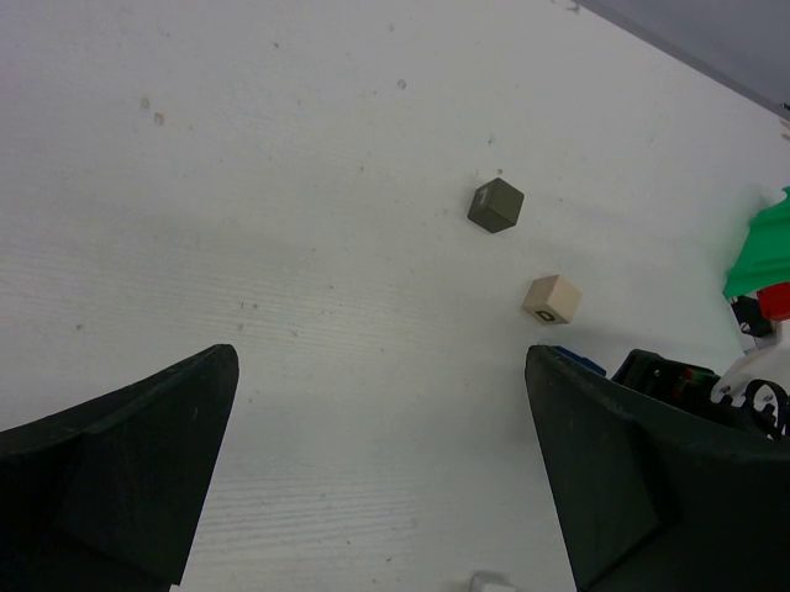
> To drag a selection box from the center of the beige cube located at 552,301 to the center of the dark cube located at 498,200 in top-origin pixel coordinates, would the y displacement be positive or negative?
negative
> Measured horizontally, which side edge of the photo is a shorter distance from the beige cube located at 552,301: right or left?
right
